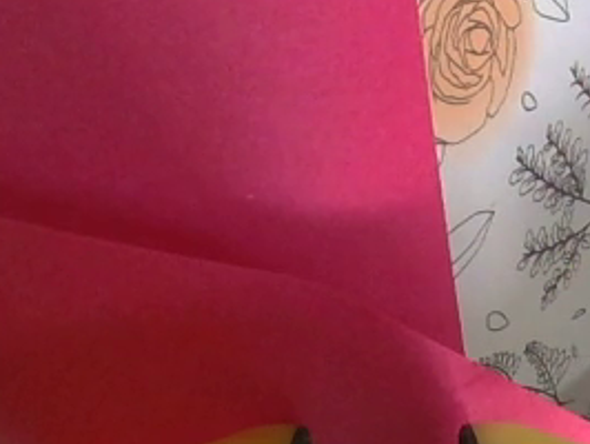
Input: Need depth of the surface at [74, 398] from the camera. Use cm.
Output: It's about 8.4cm away.
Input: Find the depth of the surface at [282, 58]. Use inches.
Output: About 3.6in.
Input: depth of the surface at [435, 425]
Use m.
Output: Looks like 0.115m.
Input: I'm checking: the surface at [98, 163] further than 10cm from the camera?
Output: No
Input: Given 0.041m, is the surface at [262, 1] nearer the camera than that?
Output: No
